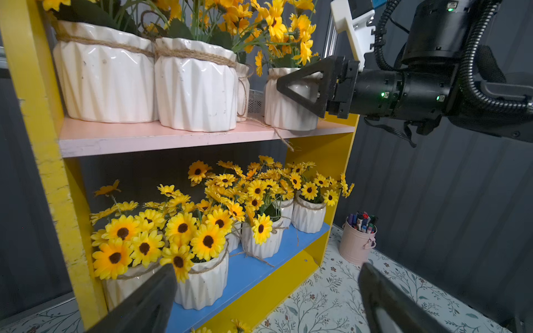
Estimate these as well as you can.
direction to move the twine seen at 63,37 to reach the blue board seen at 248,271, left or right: right
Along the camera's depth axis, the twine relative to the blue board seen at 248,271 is closer.
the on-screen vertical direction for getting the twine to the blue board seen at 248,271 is down
